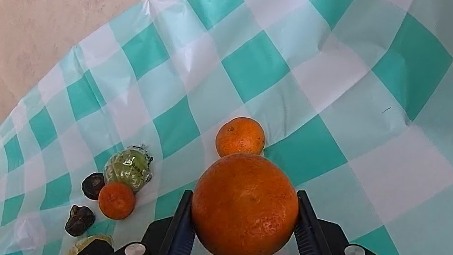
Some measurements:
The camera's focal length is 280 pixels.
Input: Hey, how wide's the large orange at <243, 198> in m? Leave out the unit.
Output: 0.043
Input: Hey, which is nearer the camera, the teal checked cloth or the large orange at <243, 198>?
Output: large orange
